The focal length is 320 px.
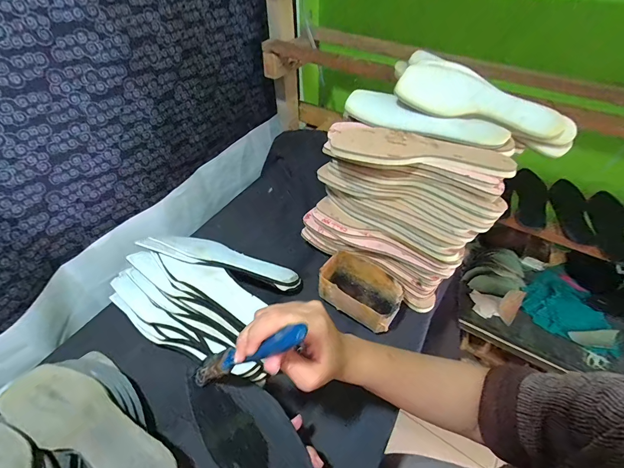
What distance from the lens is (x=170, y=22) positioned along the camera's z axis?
2.102 feet

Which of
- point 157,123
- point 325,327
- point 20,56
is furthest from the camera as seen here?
point 157,123

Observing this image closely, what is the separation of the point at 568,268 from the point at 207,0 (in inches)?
45.76

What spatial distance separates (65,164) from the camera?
57.2 cm

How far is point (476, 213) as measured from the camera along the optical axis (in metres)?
0.421

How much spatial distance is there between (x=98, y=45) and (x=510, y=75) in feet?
2.637

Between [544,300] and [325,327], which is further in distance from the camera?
[544,300]

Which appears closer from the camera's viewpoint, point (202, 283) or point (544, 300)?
point (202, 283)

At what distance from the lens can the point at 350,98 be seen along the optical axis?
0.541 metres

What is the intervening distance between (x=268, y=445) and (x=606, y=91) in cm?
89.7

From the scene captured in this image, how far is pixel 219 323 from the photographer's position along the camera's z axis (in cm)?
44.8

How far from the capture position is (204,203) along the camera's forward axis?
0.881 meters

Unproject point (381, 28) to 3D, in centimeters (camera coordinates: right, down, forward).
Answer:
(31.3, -91.9, 143.0)

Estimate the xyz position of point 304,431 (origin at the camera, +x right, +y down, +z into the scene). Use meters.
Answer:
(-0.010, 0.251, 0.405)

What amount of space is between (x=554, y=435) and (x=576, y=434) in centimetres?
2.3

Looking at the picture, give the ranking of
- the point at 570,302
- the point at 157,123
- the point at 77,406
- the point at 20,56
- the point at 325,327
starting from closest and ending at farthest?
the point at 325,327
the point at 77,406
the point at 20,56
the point at 157,123
the point at 570,302

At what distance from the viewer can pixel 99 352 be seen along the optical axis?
458mm

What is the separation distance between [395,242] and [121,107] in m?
0.567

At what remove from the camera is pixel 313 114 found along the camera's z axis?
999mm

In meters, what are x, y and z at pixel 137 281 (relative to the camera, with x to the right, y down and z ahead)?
(-0.269, 0.074, 0.492)

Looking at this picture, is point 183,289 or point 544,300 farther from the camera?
point 544,300

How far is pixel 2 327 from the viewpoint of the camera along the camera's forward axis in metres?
0.535

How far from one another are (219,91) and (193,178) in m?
0.231
